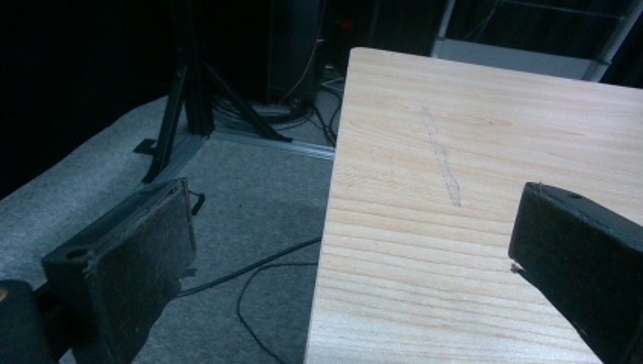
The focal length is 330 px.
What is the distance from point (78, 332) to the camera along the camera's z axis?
0.056 m

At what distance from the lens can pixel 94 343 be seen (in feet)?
0.186

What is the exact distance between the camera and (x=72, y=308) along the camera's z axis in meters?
0.055

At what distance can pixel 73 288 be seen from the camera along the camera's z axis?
5.4 centimetres

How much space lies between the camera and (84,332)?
2.21 inches

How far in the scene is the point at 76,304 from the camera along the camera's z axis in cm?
5.4
